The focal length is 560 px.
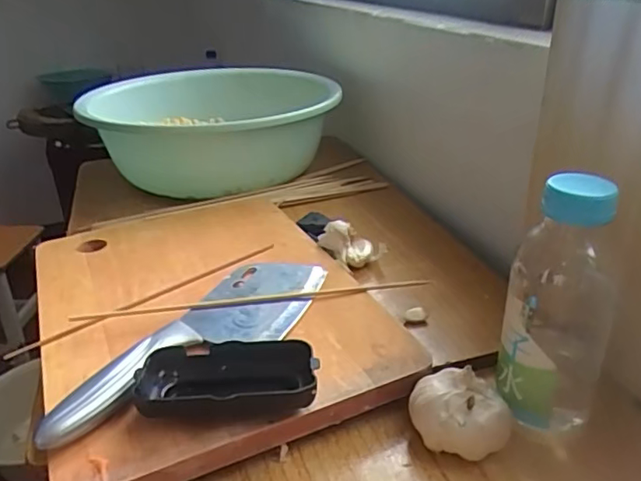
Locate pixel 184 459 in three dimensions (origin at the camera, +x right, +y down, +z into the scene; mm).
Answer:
(-75, 121, 311)

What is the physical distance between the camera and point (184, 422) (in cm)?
32.5

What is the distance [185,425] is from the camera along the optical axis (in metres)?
0.33

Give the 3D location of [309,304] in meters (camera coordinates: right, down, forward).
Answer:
(-0.008, 0.049, 0.429)

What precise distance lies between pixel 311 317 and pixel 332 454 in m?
0.10

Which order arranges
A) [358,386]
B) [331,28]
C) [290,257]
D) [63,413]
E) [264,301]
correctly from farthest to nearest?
[331,28]
[290,257]
[264,301]
[358,386]
[63,413]

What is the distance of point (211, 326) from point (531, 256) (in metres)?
0.22

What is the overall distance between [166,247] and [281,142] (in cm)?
14.8

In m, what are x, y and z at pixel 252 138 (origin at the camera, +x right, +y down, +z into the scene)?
(-0.063, -0.096, 0.524)

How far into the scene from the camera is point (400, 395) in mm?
367

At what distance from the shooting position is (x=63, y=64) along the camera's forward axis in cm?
95.0

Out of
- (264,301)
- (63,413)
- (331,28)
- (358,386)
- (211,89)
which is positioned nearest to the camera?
(63,413)

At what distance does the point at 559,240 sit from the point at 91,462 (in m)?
0.28

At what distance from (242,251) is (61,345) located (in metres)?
0.16

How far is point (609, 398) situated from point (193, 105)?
1.813 feet

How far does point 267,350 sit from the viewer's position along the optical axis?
0.35m

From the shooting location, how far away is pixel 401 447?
0.35m

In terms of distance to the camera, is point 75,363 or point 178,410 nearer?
point 178,410

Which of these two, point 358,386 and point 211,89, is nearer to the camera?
point 358,386

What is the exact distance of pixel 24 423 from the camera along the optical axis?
3.503 ft

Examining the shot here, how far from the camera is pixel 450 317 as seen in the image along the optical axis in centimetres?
44.6

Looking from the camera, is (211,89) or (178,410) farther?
(211,89)

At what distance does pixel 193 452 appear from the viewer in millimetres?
313
